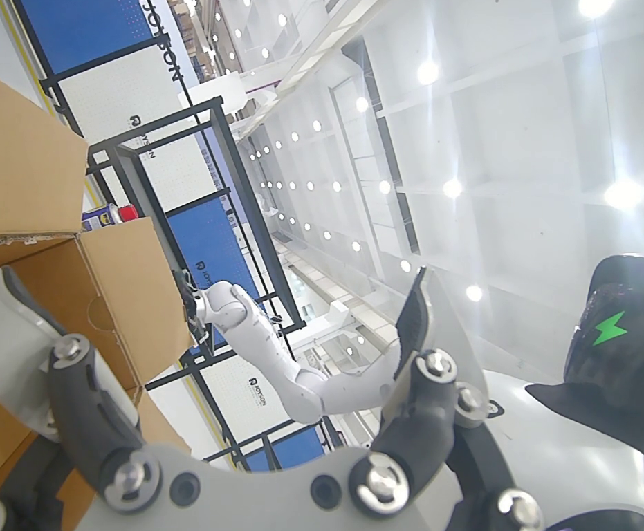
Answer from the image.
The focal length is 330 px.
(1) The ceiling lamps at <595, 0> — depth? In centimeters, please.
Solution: 334.4 cm
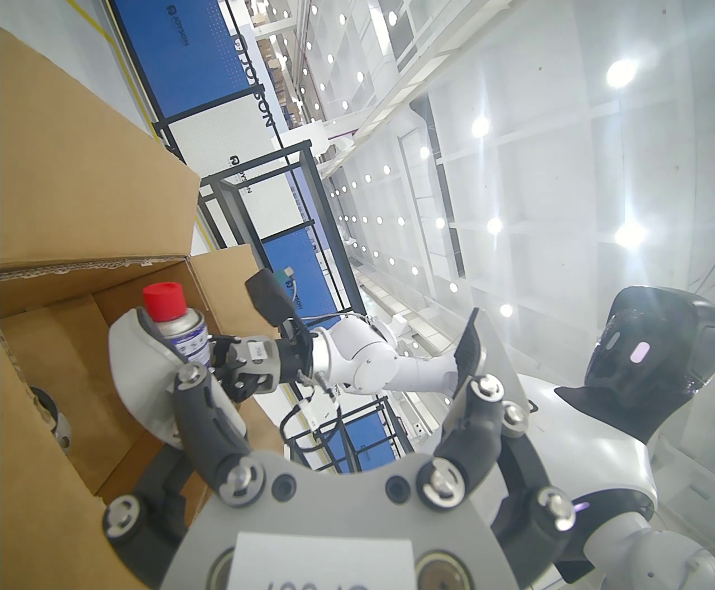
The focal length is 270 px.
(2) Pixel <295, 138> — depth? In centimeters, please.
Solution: 640.7 cm
